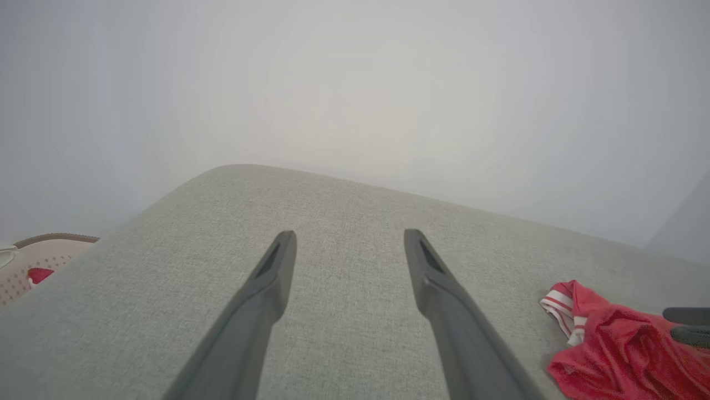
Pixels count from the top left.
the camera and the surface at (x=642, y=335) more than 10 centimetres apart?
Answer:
yes
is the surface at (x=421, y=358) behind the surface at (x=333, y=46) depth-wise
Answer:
no
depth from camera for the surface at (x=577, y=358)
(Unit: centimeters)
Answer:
21.1 centimetres
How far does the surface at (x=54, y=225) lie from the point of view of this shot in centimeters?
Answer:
59.0 centimetres
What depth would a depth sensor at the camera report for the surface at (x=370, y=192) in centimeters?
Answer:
45.4 centimetres
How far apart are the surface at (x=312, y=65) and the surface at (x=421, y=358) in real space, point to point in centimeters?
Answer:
56.8 centimetres
